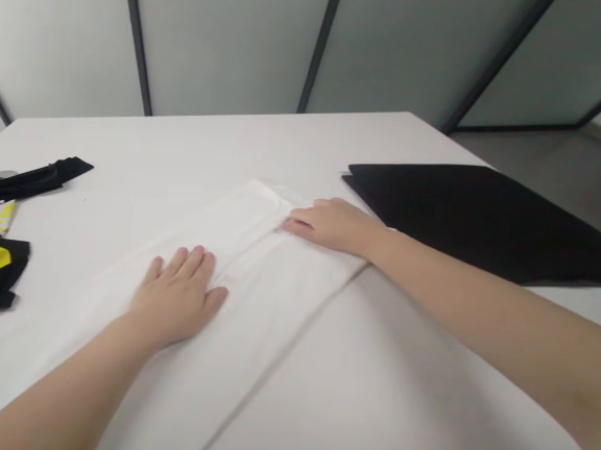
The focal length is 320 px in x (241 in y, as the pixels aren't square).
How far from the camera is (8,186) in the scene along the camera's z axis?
48.7 cm

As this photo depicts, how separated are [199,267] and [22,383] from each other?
27.6cm

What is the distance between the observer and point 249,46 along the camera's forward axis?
70.01 inches

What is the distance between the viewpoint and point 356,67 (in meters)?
2.075

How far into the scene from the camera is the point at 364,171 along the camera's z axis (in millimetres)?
783

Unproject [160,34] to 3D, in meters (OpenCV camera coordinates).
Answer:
(-0.722, -1.427, 1.552)

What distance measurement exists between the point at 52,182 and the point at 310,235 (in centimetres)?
52.1

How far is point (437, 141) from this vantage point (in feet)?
3.127

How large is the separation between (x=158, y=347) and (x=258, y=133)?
2.317 ft

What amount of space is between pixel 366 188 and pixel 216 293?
1.423 ft

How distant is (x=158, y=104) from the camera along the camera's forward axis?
6.293ft

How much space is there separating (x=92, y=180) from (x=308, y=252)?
47.4 centimetres

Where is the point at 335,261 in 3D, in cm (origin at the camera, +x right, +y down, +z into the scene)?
(4.4, 6.9, 54.7)

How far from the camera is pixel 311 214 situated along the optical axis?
57.3 centimetres

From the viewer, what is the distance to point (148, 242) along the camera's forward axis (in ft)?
1.631

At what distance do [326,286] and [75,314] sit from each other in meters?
0.343

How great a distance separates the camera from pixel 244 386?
0.366 m

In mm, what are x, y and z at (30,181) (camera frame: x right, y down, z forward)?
(-529, -112, 514)
